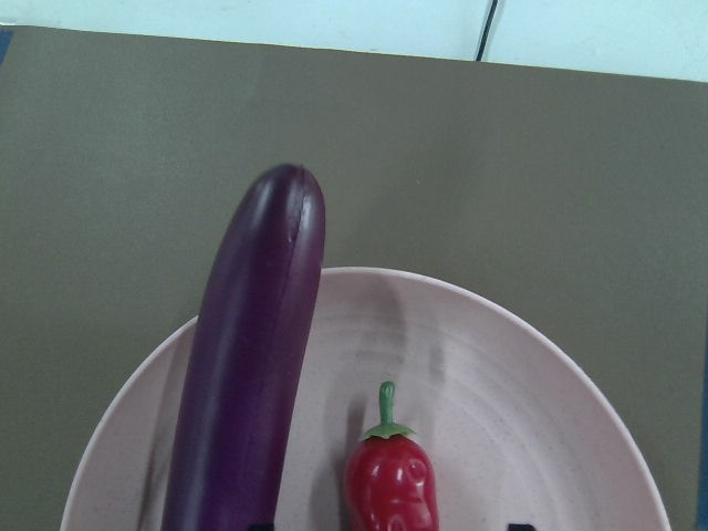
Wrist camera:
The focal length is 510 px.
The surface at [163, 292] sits 25.7 centimetres from the camera.
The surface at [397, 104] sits 26.4 centimetres from the camera.
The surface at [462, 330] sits 21.2 centimetres from the camera.
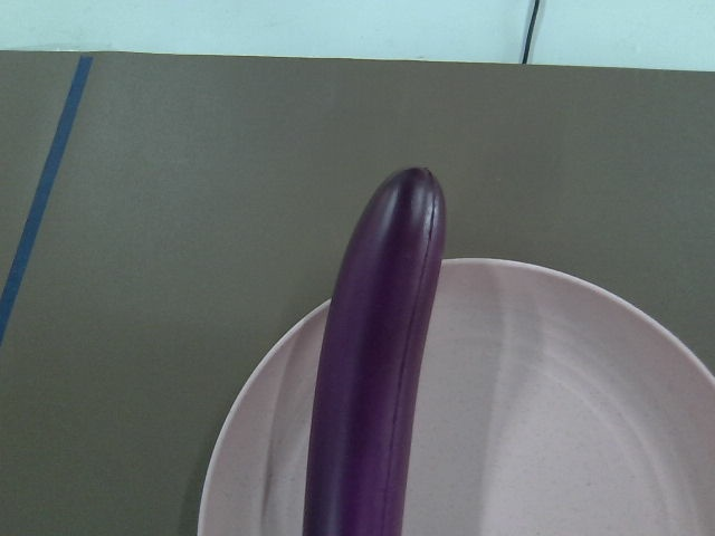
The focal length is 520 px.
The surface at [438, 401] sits 24.2 centimetres from the camera.
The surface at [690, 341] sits 23.8 centimetres from the camera.
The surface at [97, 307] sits 29.2 centimetres from the camera.
